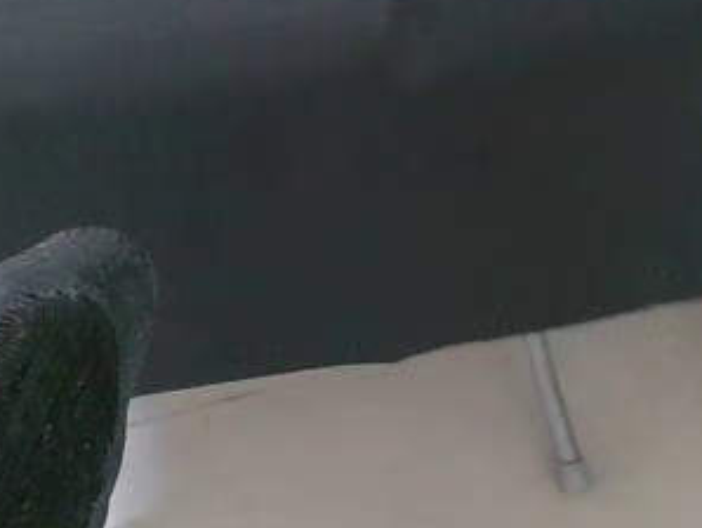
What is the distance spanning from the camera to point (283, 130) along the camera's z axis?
8.22 inches

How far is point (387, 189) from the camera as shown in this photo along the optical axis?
0.743ft

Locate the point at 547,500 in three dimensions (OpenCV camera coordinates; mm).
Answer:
(175, 208, 875)

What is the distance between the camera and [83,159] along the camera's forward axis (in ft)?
0.658

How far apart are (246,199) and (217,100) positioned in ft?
0.085

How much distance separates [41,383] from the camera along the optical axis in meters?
0.076

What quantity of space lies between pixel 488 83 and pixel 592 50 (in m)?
0.027

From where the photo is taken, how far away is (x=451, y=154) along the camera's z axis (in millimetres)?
225

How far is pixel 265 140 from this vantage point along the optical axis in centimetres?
20.9

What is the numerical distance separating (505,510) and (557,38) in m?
0.711

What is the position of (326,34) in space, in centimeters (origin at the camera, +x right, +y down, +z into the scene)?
(-0.5, -4.9, 20.2)

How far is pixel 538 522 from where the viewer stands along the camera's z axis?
86.4 cm

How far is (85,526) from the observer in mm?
83

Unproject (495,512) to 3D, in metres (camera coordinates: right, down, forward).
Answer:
(0.128, 0.216, 0.869)

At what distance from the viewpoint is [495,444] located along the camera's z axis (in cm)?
91.0

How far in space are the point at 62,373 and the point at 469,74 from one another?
6.06 inches

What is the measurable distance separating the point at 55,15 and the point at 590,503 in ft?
2.543
